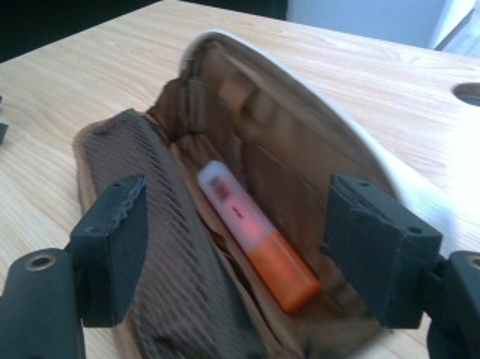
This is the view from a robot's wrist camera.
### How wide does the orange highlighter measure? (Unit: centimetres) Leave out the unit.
2.3

